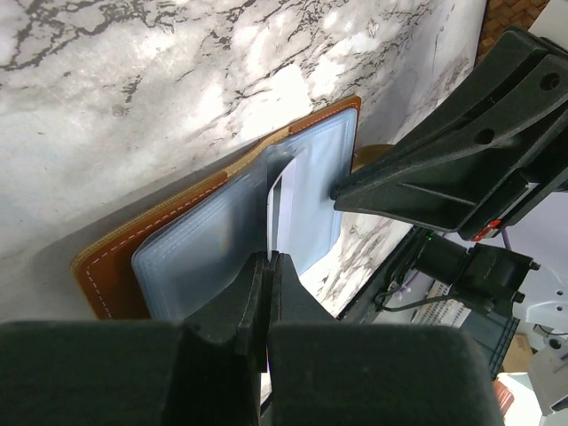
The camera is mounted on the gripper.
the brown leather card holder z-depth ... 10 centimetres
